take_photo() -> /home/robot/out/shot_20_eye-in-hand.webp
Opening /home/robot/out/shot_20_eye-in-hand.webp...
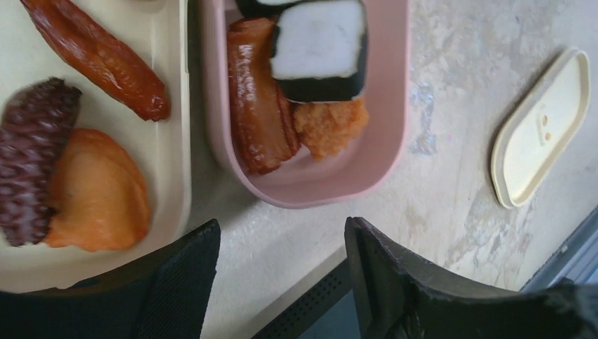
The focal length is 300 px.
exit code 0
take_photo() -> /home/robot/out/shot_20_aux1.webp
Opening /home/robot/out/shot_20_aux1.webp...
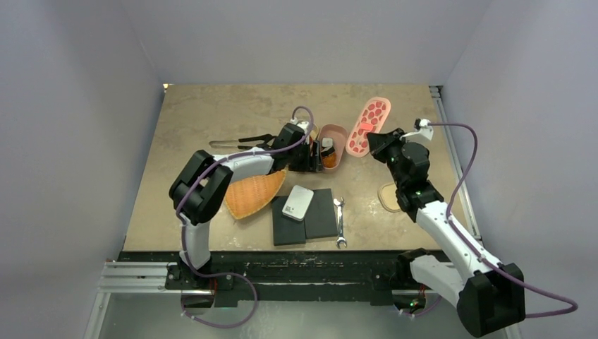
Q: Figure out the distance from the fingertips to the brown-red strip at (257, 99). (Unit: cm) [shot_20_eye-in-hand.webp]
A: 6.0
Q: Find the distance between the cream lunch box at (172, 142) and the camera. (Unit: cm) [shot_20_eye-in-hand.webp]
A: 13.9
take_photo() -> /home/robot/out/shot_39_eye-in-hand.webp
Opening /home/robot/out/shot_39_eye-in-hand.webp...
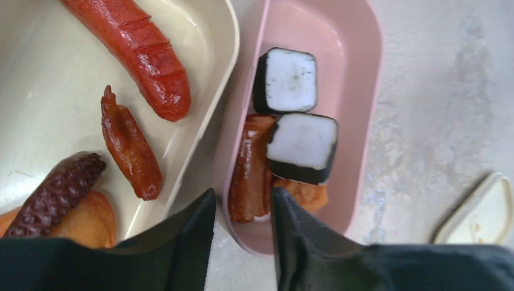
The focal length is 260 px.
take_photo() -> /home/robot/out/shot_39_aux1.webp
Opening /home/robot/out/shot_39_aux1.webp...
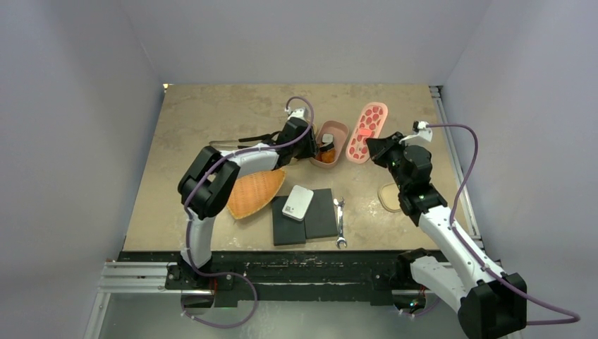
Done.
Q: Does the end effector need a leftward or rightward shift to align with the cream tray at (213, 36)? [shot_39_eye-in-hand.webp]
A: left
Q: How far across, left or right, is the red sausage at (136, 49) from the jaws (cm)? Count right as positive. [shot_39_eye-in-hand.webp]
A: -5.6
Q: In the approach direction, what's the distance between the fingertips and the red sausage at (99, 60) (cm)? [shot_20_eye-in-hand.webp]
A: 2.5
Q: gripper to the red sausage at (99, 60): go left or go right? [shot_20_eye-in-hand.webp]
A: left
